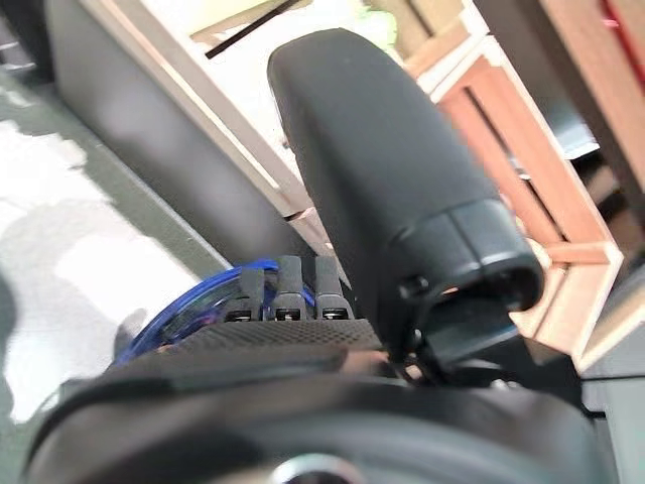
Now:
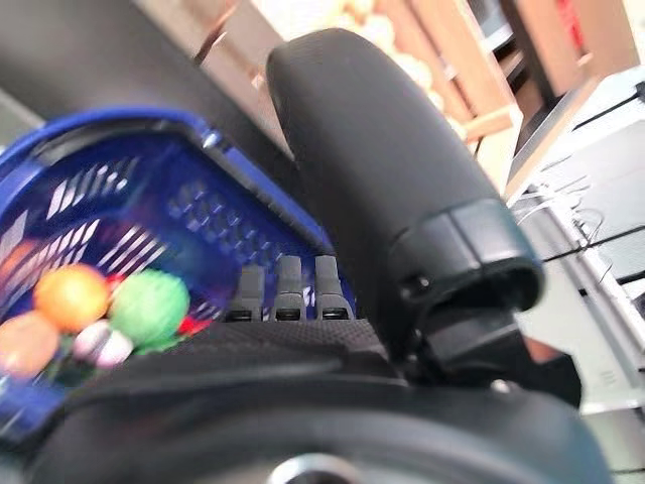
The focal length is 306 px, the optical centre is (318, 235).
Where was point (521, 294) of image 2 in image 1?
on the gripper
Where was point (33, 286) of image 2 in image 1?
hidden
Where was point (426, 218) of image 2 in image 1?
on the gripper
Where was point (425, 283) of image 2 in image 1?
on the gripper
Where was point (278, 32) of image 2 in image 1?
hidden
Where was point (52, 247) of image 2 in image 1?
hidden
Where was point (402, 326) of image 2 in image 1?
on the gripper
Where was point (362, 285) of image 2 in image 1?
on the gripper
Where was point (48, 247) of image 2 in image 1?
hidden
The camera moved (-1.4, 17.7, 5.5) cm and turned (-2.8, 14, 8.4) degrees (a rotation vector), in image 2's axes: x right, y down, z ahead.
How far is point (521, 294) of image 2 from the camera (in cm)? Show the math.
In image 1: it moves with the camera, so can't triangulate
Estimated depth ≈ 5.2 cm
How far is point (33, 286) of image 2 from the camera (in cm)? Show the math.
In image 1: hidden, so can't triangulate
Estimated depth ≈ 36.8 cm
